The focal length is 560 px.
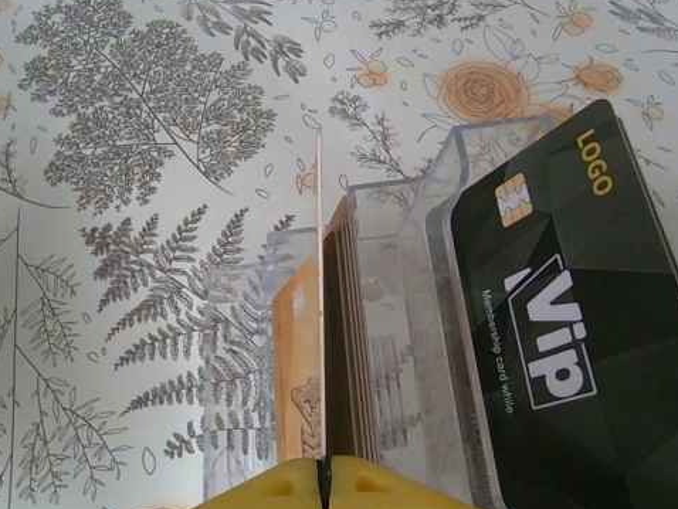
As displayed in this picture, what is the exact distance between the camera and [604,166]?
11.3 cm

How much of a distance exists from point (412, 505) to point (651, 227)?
0.224 ft

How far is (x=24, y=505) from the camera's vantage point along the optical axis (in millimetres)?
182

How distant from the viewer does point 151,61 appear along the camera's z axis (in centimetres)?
27.6

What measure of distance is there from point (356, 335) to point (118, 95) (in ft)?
0.65

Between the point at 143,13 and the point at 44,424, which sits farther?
the point at 143,13

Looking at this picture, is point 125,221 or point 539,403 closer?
point 539,403

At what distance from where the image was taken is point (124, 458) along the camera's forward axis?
0.19 m

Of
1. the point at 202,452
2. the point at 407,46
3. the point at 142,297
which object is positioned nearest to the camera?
the point at 202,452

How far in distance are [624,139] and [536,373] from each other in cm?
5.0

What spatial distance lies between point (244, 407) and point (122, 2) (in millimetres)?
230

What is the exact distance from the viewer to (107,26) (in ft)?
0.94

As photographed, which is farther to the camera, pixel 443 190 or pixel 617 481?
pixel 443 190

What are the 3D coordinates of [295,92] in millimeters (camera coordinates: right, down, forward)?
(-21, -77, 265)

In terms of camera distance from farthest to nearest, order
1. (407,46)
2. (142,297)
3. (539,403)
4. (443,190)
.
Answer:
(407,46), (142,297), (443,190), (539,403)

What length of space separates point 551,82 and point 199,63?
0.17 meters

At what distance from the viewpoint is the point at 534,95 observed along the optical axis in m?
0.26

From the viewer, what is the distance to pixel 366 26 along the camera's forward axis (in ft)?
0.94

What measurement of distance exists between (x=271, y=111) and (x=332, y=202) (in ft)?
0.19

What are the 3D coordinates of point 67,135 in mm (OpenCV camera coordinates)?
(-127, -56, 255)

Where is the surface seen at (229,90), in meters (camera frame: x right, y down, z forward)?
(-0.053, -0.079, 0.267)

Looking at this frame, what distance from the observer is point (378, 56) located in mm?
276

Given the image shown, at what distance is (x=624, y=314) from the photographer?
0.10 m
